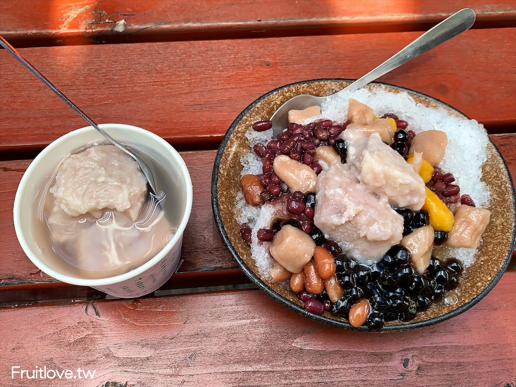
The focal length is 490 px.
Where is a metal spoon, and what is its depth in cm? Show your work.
Location: (388, 65)
Edge pixels: (273, 123), (473, 16)
Size in the image = √((473 − 273)² + (123 − 16)²) = 227 px
Physical size ≈ 16.9 cm
Distance = focal length × physical size / size in the image = 490 × 16.9 / 227 = 36.5 cm
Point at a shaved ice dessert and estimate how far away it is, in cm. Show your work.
Location: (365, 204)
Edge pixels: (237, 214), (489, 196)
Size in the image = √((489 − 237)² + (214 − 196)²) = 253 px
Physical size ≈ 17.2 cm
Distance = focal length × physical size / size in the image = 490 × 17.2 / 253 = 33.3 cm
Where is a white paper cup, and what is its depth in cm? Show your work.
Location: (46, 172)
Edge pixels: (27, 169), (180, 251)
Size in the image = √((180 − 27)² + (251 − 169)²) = 174 px
Physical size ≈ 10.3 cm
Distance = focal length × physical size / size in the image = 490 × 10.3 / 174 = 29.0 cm
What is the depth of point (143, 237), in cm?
30.0
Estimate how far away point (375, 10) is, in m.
0.454
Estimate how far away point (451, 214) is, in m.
0.339
